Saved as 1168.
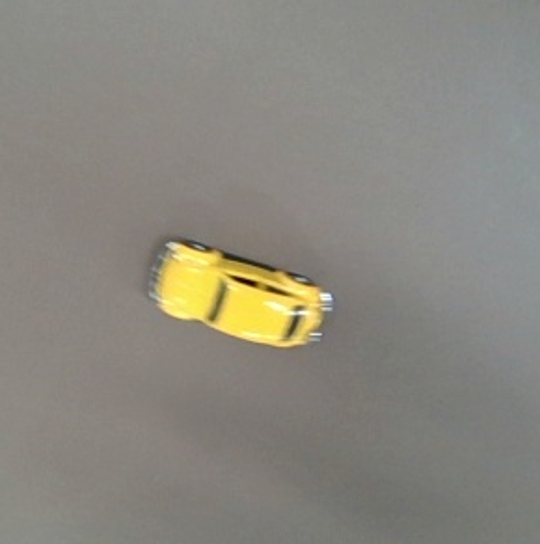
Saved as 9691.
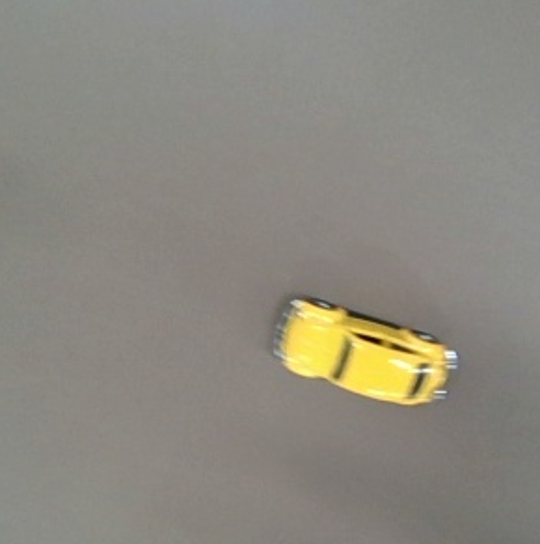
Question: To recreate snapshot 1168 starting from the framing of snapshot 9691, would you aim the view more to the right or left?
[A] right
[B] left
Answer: A

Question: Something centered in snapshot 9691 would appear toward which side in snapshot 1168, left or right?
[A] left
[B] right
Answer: A

